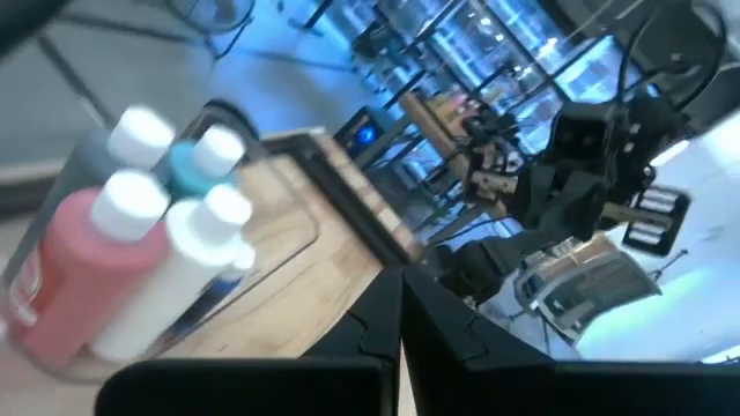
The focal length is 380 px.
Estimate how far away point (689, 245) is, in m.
3.761
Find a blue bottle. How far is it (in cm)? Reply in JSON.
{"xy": [204, 160], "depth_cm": 24.4}
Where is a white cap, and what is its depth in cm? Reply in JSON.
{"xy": [130, 206], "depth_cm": 17.3}
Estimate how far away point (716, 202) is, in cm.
370.0
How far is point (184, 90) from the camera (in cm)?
204.4
